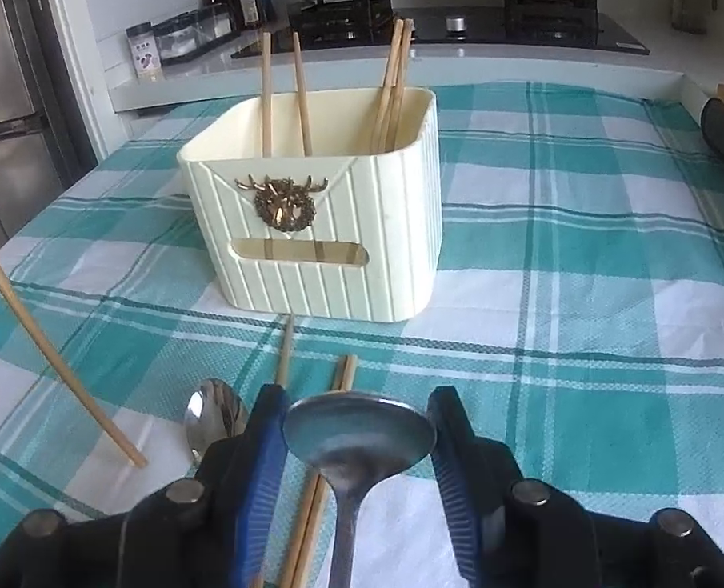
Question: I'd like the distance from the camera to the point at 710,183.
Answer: 42.2 cm.

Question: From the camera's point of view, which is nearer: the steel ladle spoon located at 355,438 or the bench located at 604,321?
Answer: The closer one is the steel ladle spoon.

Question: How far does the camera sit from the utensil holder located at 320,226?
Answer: Looks like 29.3 cm.

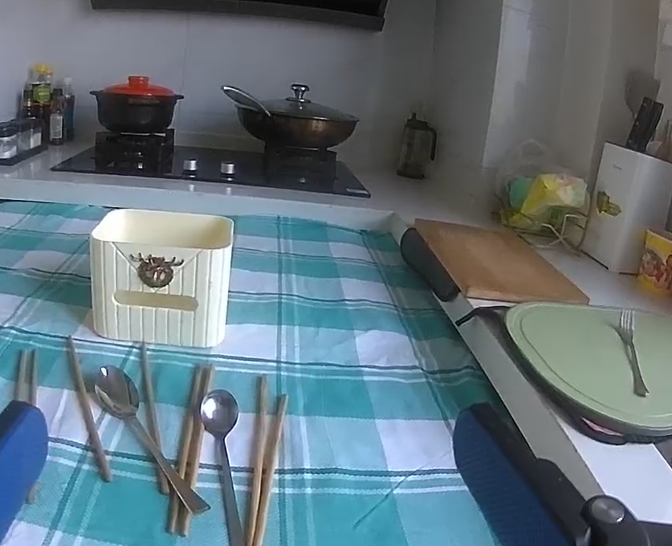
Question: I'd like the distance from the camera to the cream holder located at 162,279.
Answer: 51.2 cm.

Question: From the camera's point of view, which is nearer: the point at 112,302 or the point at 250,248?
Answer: The closer one is the point at 112,302.

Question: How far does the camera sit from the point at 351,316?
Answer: Looks like 68.4 cm.

